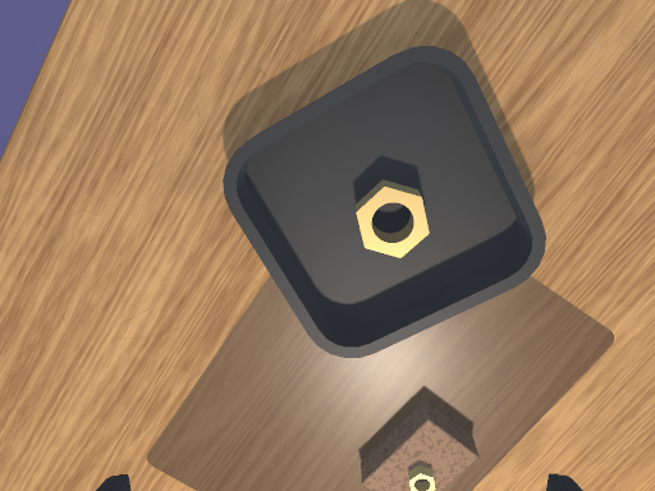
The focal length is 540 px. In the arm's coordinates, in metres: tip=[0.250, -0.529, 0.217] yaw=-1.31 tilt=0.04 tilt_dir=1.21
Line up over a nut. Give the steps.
Nut: pixel (401, 237)
Spot straight below the gripper: (348, 206)
Gap right in the picture ≈ 0.031 m
Gap up in the picture ≈ -0.016 m
Picture right, in the arm's axes = (cos(yaw), sin(yaw)) = (cos(-1.31), sin(-1.31)) = (0.258, -0.966)
Picture up, in the arm's axes = (-sin(yaw), cos(yaw)) = (0.966, 0.258)
Move = gap right · picture right + gap up · picture up = 0.031 · (0.258, -0.966) + (-0.016) · (0.966, 0.258) = (-0.007, -0.034) m
New position = tip + move = (0.250, -0.529) + (-0.007, -0.034) = (0.243, -0.563) m
Length of the move = √((-0.007)² + (-0.034)²) = 0.035 m
Lined up already (within 0.02 m)? 0.035 ≥ 0.02, so no
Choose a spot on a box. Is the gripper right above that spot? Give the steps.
Box: pixel (418, 448)
Spot straight below the gripper: (348, 206)
Gap right in the picture ≈ 0.047 m
Gap up in the picture ≈ -0.161 m
Picture right, in the arm's axes = (cos(yaw), sin(yaw)) = (cos(-1.31), sin(-1.31)) = (0.258, -0.966)
Picture up, in the arm's axes = (-sin(yaw), cos(yaw)) = (0.966, 0.258)
Move = gap right · picture right + gap up · picture up = 0.047 · (0.258, -0.966) + (-0.161) · (0.966, 0.258) = (-0.143, -0.087) m
New position = tip + move = (0.250, -0.529) + (-0.143, -0.087) = (0.107, -0.616) m
Length of the move = √((-0.143)² + (-0.087)²) = 0.167 m
Lined up (within 0.02 m)? 0.167 ≥ 0.02, so no
